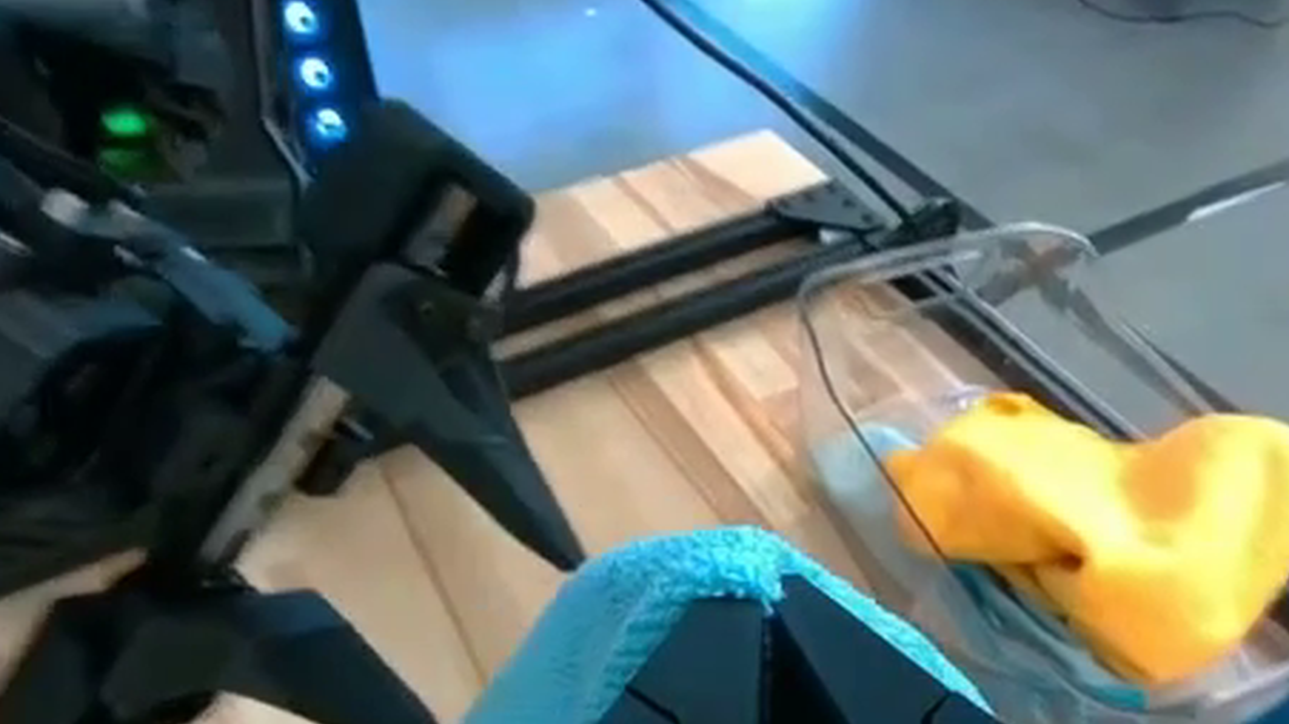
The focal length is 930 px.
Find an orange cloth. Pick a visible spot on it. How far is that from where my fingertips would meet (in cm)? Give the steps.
Where the fingertips would meet: pixel (779, 625), depth ≈ 10.9 cm
Orange cloth: pixel (1159, 531), depth ≈ 35.4 cm
Ahead = object depth - fingertip depth = 35.4 - 10.9 = 24.5 cm
Right of the fingertips ≈ 16.9 cm
Down from the fingertips ≈ 0.6 cm
Straight-line distance = √(ahead² + right² + down²) = √(24.5² + 16.9² + 0.6²) = 29.8 cm
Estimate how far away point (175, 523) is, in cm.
22.7
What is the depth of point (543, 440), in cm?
52.1
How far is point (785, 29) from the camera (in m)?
2.75
